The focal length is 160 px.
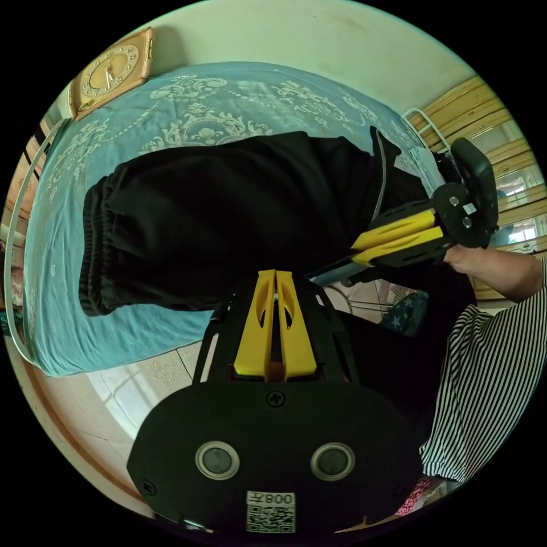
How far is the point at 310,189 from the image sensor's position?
0.25 metres

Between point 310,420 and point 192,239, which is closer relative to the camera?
point 310,420

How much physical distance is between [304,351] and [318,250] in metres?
0.20

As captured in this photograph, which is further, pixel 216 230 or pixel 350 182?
pixel 350 182

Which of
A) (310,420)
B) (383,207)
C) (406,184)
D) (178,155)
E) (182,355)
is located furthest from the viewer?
(182,355)

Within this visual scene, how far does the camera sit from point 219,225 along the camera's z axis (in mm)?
189

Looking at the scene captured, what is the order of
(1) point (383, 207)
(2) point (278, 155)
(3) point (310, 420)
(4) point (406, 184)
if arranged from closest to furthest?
(3) point (310, 420), (2) point (278, 155), (1) point (383, 207), (4) point (406, 184)

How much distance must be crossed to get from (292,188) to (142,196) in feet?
0.73

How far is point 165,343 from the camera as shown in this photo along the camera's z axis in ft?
0.63

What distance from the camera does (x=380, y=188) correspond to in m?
0.31

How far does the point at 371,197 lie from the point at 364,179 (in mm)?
49

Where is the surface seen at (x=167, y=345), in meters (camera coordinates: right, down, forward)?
(-0.164, 0.100, 0.194)

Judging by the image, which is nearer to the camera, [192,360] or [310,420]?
[310,420]

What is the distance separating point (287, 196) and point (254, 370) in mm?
241

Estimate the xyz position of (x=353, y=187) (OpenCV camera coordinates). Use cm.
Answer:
(16.9, -20.1, 29.4)

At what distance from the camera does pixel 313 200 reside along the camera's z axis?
0.25m

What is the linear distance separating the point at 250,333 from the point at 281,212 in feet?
0.64

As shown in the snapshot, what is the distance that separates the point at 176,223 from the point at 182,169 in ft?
0.28

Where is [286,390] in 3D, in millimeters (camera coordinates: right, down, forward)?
(4, 40, 50)

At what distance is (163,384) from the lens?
0.79 meters

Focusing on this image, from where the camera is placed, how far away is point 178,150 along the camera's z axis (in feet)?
0.57

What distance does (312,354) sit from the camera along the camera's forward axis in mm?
68

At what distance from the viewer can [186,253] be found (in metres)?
0.17
